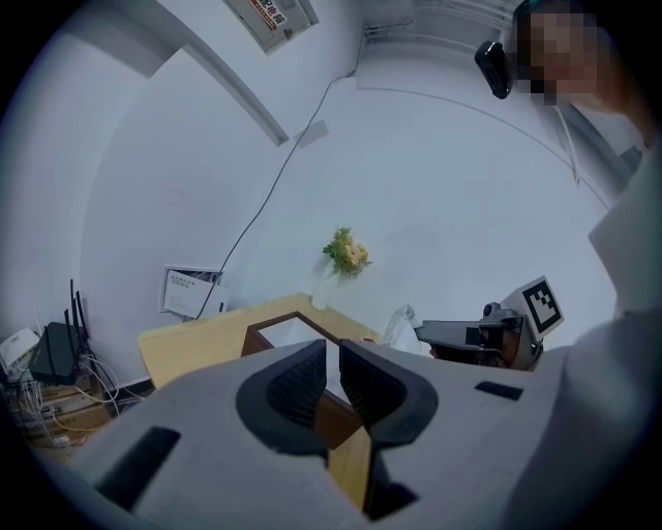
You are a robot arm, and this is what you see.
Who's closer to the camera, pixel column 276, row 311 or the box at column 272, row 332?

the box at column 272, row 332

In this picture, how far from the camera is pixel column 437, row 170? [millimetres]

approx. 554 millimetres

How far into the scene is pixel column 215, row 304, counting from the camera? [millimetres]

approx. 583 millimetres

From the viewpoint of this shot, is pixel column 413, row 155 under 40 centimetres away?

no

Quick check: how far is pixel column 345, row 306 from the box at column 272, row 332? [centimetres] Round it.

approx. 43 centimetres

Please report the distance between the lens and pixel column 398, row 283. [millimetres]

approx. 587 millimetres

